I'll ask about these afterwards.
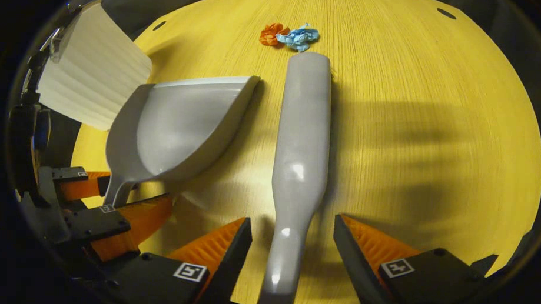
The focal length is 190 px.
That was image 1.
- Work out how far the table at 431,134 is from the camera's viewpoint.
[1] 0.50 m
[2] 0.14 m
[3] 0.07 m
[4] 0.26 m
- [2]
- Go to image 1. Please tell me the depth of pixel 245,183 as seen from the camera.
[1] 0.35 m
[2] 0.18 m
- [2]
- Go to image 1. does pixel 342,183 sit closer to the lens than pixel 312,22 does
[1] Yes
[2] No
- [1]
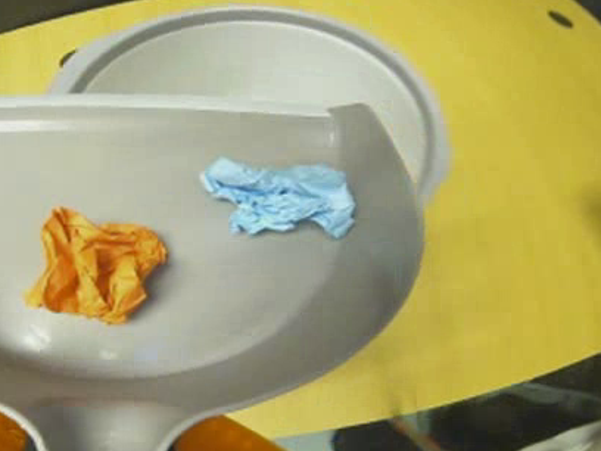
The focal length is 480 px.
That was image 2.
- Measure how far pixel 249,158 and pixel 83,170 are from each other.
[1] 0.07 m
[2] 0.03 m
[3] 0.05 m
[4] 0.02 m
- [1]
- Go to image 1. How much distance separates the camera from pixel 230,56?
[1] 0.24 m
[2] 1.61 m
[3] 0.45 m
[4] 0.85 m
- [1]
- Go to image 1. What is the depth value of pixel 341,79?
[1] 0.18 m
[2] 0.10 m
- [1]
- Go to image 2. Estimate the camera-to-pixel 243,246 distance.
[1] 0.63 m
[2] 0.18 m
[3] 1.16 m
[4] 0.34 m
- [2]
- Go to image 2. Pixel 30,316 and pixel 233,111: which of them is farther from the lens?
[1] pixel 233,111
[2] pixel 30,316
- [1]
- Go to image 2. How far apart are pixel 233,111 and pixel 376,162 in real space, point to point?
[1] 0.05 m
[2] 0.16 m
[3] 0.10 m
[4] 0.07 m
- [4]
